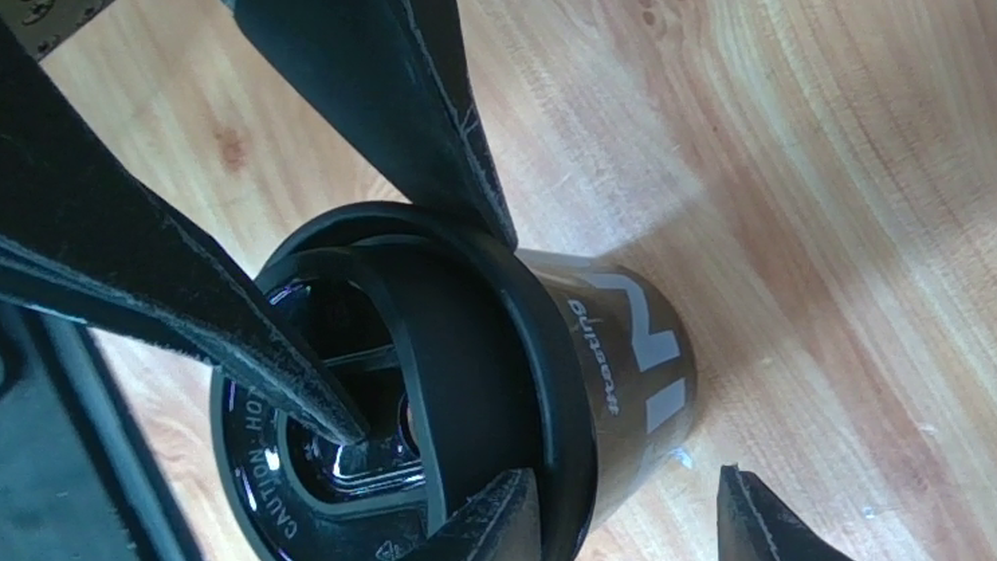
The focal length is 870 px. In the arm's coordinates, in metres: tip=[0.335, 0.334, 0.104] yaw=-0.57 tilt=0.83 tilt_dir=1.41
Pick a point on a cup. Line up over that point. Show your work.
Cup: pixel (628, 361)
Going straight down, the gripper lands at: (768, 405)
Error right in the image ≈ -0.018 m
Error up in the image ≈ 0.017 m
Image right, in the arm's axes = (cos(yaw), sin(yaw)) = (cos(-0.57), sin(-0.57)) = (0.842, -0.540)
Image up, in the arm's axes = (-sin(yaw), cos(yaw)) = (0.540, 0.842)
Move = error right * image right + error up * image up = -0.018 * (0.842, -0.540) + 0.017 * (0.540, 0.842) = (-0.006, 0.024) m
Goal = tip + move = (0.335, 0.334) + (-0.006, 0.024) = (0.329, 0.358) m
Distance to move = sqrt((-0.006)^2 + 0.024^2) = 0.025 m
Already lined up (within 0.02 m)? 0.025 >= 0.02, so no
